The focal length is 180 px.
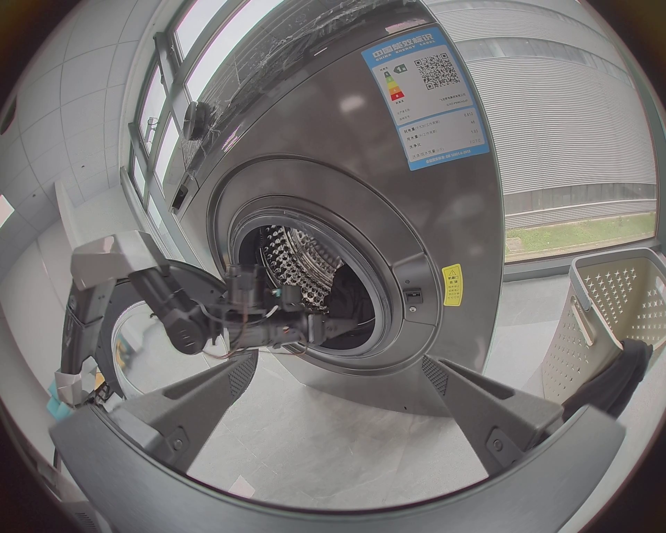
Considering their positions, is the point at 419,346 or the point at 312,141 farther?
the point at 419,346

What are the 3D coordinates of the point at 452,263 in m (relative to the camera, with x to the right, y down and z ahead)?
(0.115, -0.002, 0.156)

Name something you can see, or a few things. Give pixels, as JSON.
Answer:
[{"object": "dark cloth", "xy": [617, 381]}]

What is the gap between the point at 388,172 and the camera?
13.9cm

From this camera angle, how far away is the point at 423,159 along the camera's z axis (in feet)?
0.396

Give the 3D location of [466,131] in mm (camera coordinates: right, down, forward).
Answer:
(98, -99, 95)

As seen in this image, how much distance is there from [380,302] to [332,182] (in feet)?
0.513

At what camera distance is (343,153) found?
0.473 ft

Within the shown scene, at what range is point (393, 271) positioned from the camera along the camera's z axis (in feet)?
0.658

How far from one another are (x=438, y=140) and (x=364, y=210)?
9.1 cm

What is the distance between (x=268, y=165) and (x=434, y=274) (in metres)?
0.219

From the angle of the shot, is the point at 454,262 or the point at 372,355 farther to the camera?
the point at 372,355

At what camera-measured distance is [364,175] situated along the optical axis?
149 mm

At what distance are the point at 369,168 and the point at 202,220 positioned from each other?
13.27 inches

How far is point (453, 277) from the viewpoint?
0.162 meters

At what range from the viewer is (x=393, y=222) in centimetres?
16.6

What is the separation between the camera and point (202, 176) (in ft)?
0.767

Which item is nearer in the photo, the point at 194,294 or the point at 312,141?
the point at 312,141
